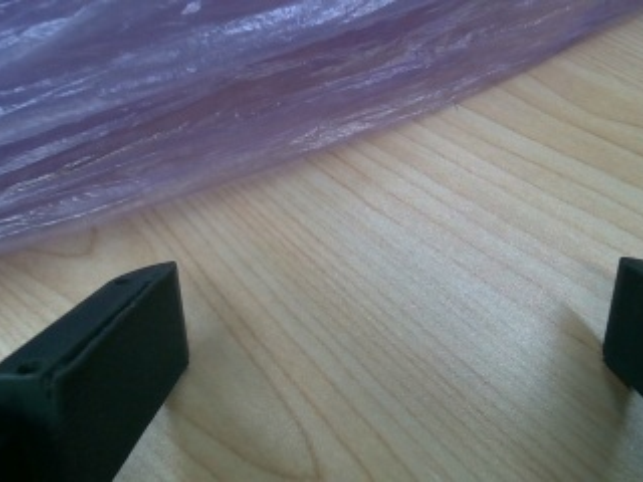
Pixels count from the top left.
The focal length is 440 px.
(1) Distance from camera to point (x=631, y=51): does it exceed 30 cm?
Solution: No.
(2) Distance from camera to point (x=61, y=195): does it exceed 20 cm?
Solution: No.
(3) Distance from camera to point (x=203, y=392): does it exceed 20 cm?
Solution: No.
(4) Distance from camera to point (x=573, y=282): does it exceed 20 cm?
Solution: No.
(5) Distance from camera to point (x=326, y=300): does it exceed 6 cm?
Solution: Yes.
